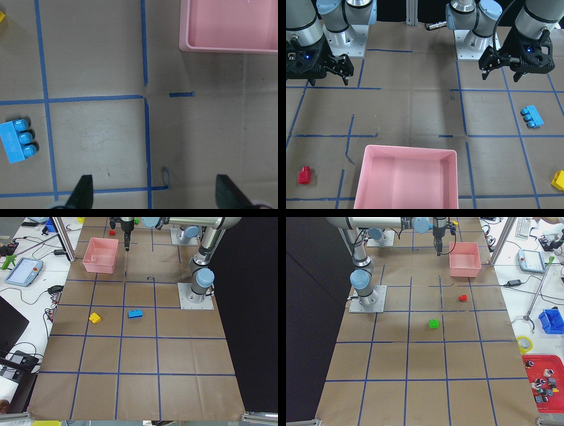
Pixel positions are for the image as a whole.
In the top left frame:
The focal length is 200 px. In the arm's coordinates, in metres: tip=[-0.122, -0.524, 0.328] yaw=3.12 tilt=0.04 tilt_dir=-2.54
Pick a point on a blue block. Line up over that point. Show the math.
Blue block: at (18, 146)
Going straight down, the gripper lands at: (141, 116)
Error right in the picture ≈ -0.289 m
Error up in the picture ≈ -0.059 m
Picture right, in the arm's axes = (cos(yaw), sin(yaw)) = (cos(3.12), sin(3.12)) = (-1.000, 0.022)
Picture up, in the arm's axes = (-sin(yaw), cos(yaw)) = (-0.022, -1.000)
Move = error right × picture right + error up × picture up = -0.289 × (-1.000, 0.022) + (-0.059) × (-0.022, -1.000) = (0.290, 0.053) m
Target = tip + move = (-0.122, -0.524) + (0.290, 0.053) = (0.168, -0.471) m
Distance to move = √(0.290² + 0.053²) = 0.295 m
Lined up already (within 0.02 m)? 0.295 ≥ 0.02, so no
